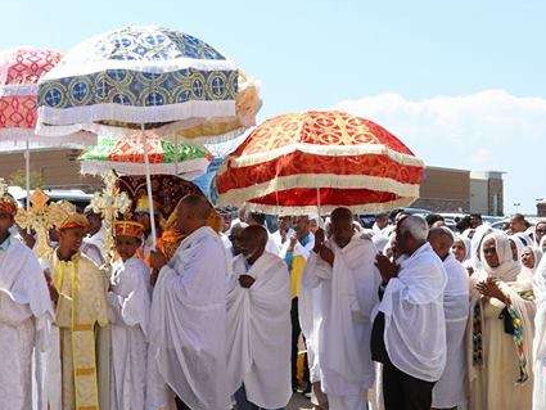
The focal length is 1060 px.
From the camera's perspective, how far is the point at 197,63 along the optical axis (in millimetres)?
7355

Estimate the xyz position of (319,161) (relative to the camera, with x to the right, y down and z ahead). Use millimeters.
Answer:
(346, -329, 8095)

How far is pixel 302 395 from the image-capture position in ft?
36.7

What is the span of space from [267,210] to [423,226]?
223 cm

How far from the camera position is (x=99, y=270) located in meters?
7.66

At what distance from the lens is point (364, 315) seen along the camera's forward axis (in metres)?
8.38

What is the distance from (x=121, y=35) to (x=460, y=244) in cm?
376

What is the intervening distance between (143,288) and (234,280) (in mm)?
787

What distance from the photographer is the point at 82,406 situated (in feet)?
24.4

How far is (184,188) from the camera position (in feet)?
34.6

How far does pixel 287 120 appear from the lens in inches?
342

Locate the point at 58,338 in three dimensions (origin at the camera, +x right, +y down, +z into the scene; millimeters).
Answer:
(-1540, 960, 7550)

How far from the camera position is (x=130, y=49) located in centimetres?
744

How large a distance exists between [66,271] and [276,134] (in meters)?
2.05

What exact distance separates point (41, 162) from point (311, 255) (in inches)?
1873

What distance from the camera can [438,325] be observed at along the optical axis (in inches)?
306

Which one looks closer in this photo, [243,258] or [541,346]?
[541,346]

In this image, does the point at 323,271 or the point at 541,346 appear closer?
the point at 541,346

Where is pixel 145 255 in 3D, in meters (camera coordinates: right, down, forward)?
(-0.98, 0.39, 8.16)

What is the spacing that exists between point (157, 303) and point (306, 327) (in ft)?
8.78
